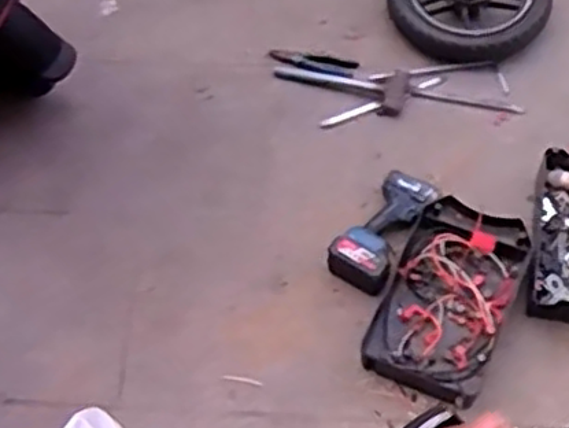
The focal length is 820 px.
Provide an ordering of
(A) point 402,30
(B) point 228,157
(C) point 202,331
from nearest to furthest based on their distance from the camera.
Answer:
(C) point 202,331 < (B) point 228,157 < (A) point 402,30

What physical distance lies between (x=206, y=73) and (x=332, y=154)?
0.33m

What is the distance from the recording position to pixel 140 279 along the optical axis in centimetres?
148.4

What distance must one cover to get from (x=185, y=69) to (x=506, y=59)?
0.67m

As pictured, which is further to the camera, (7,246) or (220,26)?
(220,26)

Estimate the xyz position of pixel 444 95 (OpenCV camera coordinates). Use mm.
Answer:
(330, -243, 1700)

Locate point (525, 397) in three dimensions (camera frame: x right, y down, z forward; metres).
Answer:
(0.401, 0.305, 1.346)

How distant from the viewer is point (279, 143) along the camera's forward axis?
1.62 meters

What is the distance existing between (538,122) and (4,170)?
3.489ft

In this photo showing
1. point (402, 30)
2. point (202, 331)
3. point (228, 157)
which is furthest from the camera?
point (402, 30)

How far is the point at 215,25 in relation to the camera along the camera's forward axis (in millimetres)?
1809

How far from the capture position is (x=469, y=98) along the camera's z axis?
169.2cm

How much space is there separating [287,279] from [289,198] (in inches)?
6.46

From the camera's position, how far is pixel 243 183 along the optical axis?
156.0 centimetres

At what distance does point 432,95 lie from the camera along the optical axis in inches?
67.21

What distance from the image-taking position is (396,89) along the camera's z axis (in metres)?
1.71

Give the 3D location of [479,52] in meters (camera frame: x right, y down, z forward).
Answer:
(0.408, -0.336, 1.737)

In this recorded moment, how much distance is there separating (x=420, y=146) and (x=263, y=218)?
0.37 metres

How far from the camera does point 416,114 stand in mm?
1687

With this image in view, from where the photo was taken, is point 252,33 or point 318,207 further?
point 252,33

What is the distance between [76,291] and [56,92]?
435 mm

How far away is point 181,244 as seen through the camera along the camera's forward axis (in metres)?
1.50
